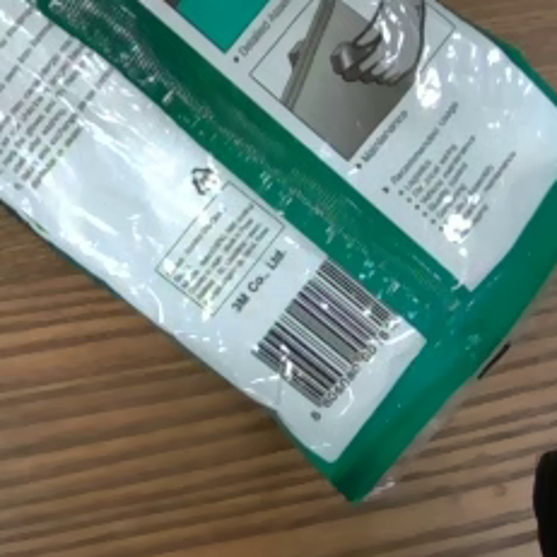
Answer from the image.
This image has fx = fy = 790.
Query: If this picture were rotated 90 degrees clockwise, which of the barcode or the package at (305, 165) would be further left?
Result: The barcode
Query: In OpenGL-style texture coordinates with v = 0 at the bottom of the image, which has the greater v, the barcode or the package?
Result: The package
